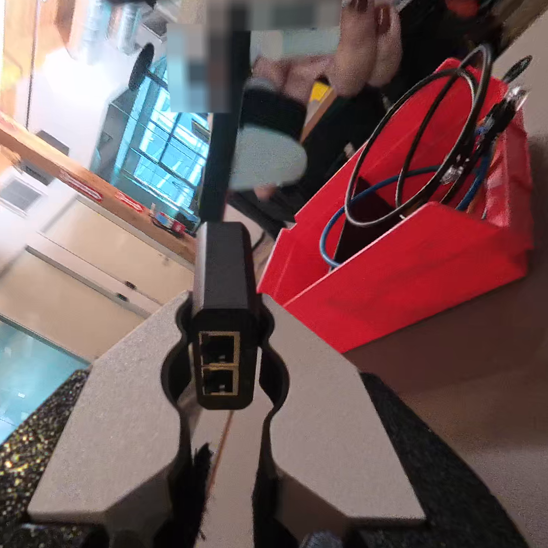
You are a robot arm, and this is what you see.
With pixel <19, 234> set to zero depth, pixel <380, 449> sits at -423.9 cm.
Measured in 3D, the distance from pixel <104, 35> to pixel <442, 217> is 560.3 cm.
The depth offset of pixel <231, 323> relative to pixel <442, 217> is -16.6 cm.
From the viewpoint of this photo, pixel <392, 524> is 6.0 cm away.
